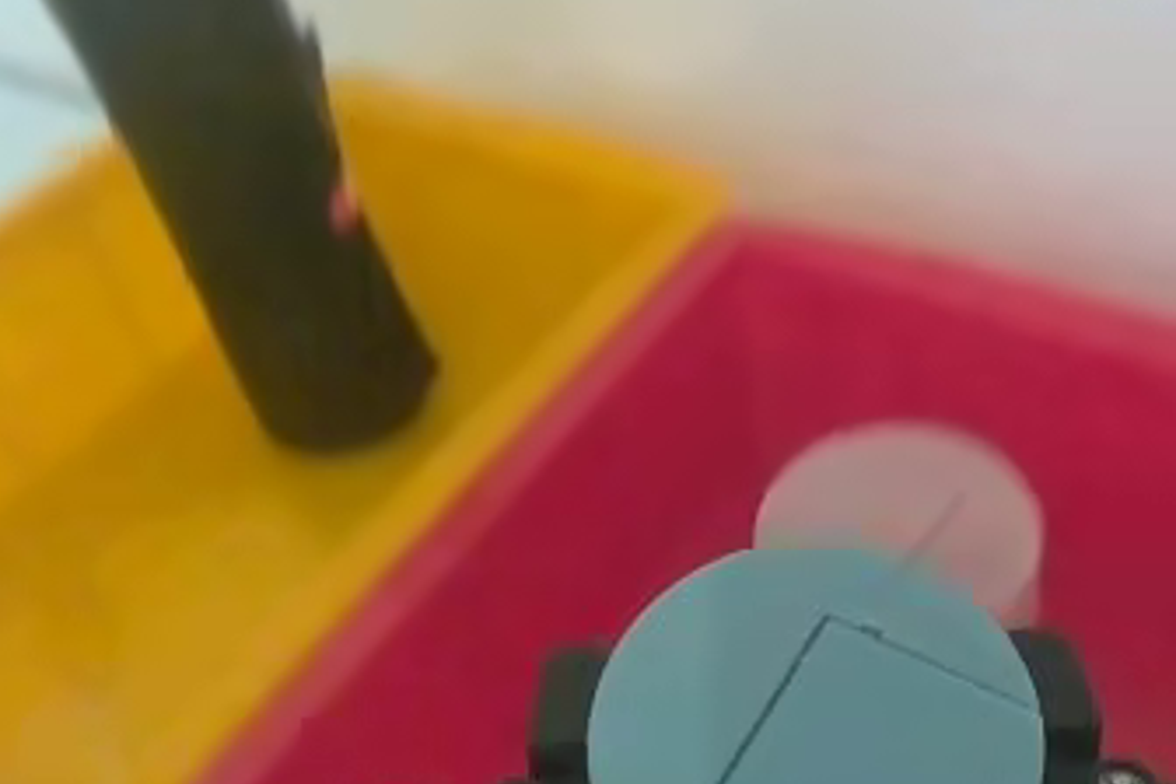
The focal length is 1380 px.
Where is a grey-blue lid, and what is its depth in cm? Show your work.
Location: (813, 750)
Edge pixels: (589, 752), (1041, 752)
Apparent size = 1041 - 589 = 452 px
True size ≈ 4.9 cm
Depth = focal length × true size / apparent size = 1380 × 4.9 / 452 = 15.0 cm
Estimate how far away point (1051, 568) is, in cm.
32.3
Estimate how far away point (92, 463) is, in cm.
38.4
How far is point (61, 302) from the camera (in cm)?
37.3
